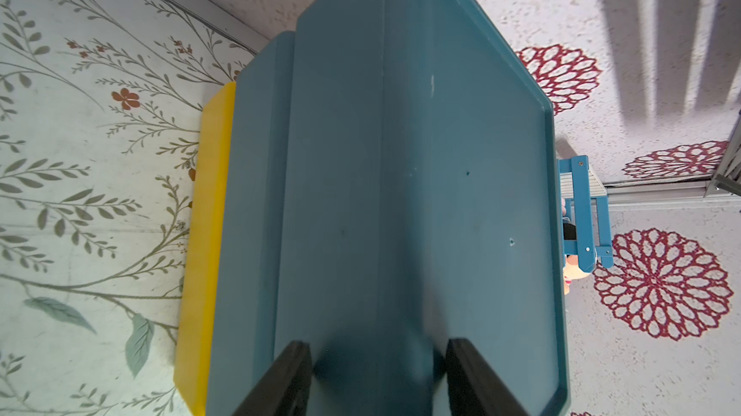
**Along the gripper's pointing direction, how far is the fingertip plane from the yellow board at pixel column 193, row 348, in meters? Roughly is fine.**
around 0.06 meters

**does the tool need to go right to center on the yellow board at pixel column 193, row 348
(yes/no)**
no

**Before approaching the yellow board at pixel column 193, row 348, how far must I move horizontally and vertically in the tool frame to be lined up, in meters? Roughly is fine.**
0.12 meters left, 0.07 meters down

